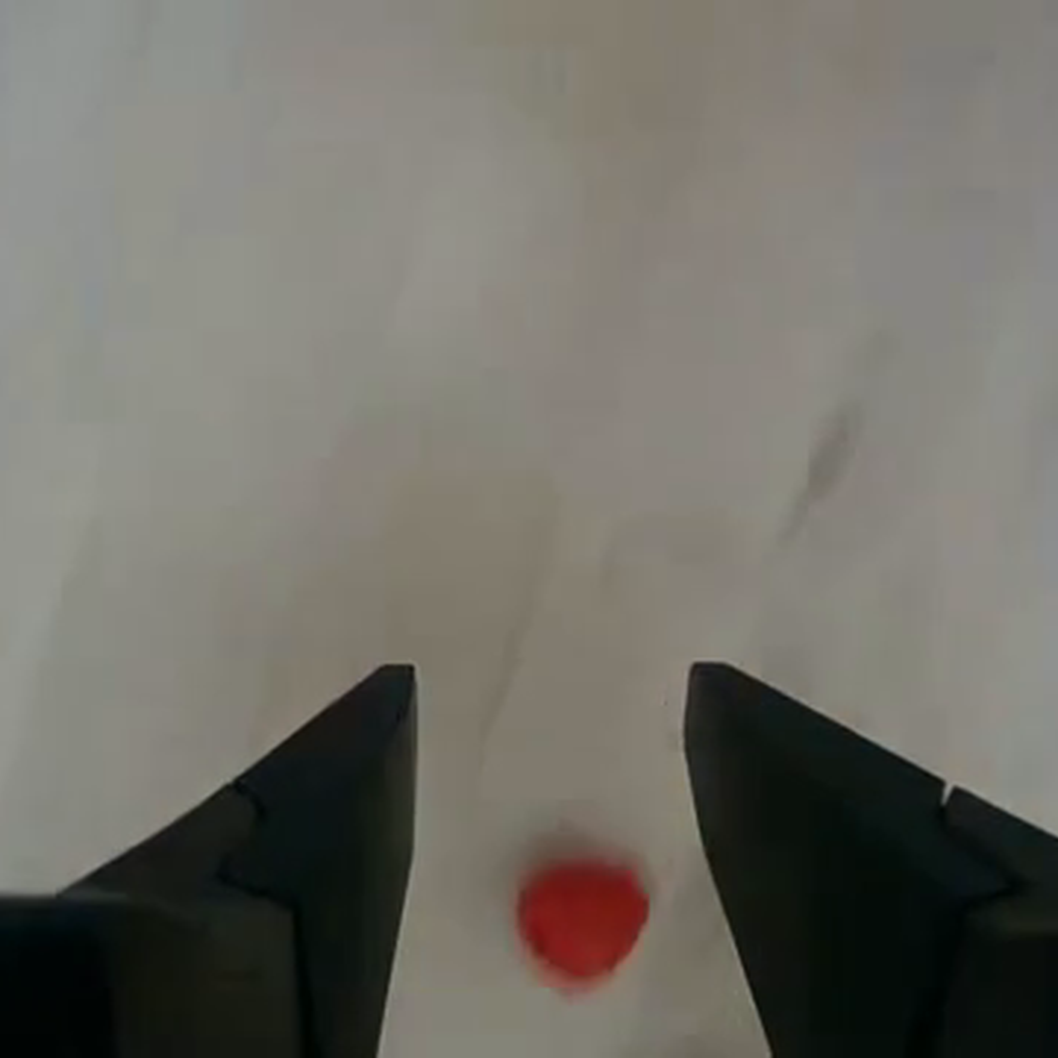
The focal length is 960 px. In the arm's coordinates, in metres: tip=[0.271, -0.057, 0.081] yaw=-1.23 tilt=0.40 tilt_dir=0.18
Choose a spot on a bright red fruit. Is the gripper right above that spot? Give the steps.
Bright red fruit: at (586, 918)
Where the gripper would land: (460, 648)
Gap right in the image ≈ 0.027 m
Gap up in the image ≈ -0.059 m
Image right, in the arm's axes = (cos(yaw), sin(yaw)) = (cos(-1.23), sin(-1.23)) = (0.334, -0.942)
Image up, in the arm's axes = (-sin(yaw), cos(yaw)) = (0.942, 0.334)
Move = gap right * image right + gap up * image up = 0.027 * (0.334, -0.942) + (-0.059) * (0.942, 0.334) = (-0.047, -0.045) m
New position = tip + move = (0.271, -0.057) + (-0.047, -0.045) = (0.224, -0.102) m
Length of the move = sqrt((-0.047)^2 + (-0.045)^2) = 0.065 m
Lined up (within 0.02 m)? 0.065 >= 0.02, so no
